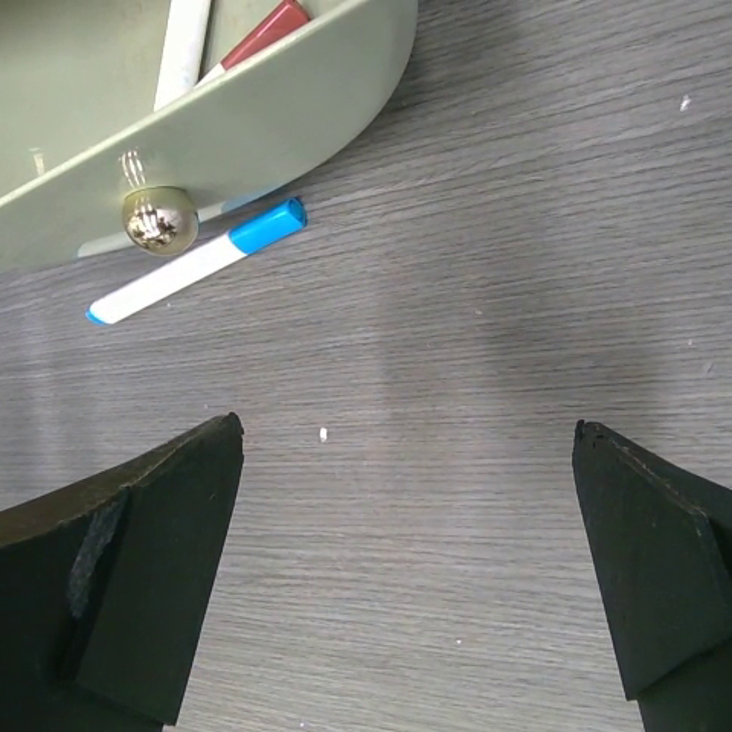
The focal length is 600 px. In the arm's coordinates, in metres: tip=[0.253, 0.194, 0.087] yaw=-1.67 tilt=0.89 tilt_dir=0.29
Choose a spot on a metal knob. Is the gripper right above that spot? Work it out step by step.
Metal knob: at (159, 217)
Where the gripper would land: (492, 402)
Offset right in the picture ~ -0.085 m
Offset up in the picture ~ 0.061 m
Picture right, in the arm's axes = (cos(yaw), sin(yaw)) = (cos(-1.67), sin(-1.67)) = (-0.099, -0.995)
Picture up, in the arm's axes = (-sin(yaw), cos(yaw)) = (0.995, -0.099)
Move = offset right * picture right + offset up * picture up = -0.085 * (-0.099, -0.995) + 0.061 * (0.995, -0.099) = (0.069, 0.079) m
New position = tip + move = (0.253, 0.194) + (0.069, 0.079) = (0.322, 0.273) m
Length of the move = sqrt(0.069**2 + 0.079**2) = 0.105 m
Lined up (within 0.02 m)? 0.105 >= 0.02, so no
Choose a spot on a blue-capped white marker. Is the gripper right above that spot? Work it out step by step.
Blue-capped white marker: at (284, 220)
Where the gripper would land: (492, 402)
Offset right in the picture ~ -0.079 m
Offset up in the picture ~ 0.068 m
Picture right, in the arm's axes = (cos(yaw), sin(yaw)) = (cos(-1.67), sin(-1.67)) = (-0.099, -0.995)
Picture up, in the arm's axes = (-sin(yaw), cos(yaw)) = (0.995, -0.099)
Move = offset right * picture right + offset up * picture up = -0.079 * (-0.099, -0.995) + 0.068 * (0.995, -0.099) = (0.075, 0.072) m
New position = tip + move = (0.253, 0.194) + (0.075, 0.072) = (0.328, 0.266) m
Length of the move = sqrt(0.075**2 + 0.072**2) = 0.104 m
Lined up (within 0.02 m)? 0.104 >= 0.02, so no
